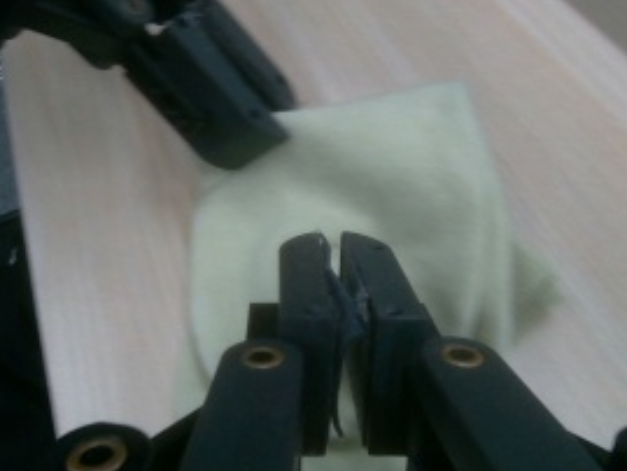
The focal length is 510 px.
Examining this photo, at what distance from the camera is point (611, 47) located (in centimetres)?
18.3

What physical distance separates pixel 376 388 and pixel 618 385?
0.306 ft

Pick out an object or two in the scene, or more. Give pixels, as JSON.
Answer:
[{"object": "cloth", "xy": [409, 171]}]

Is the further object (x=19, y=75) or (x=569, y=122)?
(x=19, y=75)

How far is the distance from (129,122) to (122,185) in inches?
1.11

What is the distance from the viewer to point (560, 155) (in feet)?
0.535

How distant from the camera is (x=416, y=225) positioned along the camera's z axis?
0.423 feet

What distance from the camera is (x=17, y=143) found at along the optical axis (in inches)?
7.21

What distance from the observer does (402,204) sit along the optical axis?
130 mm

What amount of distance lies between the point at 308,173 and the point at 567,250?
0.077 m

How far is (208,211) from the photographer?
15.7 cm

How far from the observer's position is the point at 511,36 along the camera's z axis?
0.189 m

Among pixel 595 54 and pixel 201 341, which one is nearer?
pixel 201 341

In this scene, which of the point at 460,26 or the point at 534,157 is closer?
the point at 534,157

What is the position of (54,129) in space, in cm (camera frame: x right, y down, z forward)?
(-9.8, -4.0, 18.5)

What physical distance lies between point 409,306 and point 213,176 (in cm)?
10.9

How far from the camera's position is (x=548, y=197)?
156mm

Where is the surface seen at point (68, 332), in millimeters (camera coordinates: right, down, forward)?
(-73, 29, 146)
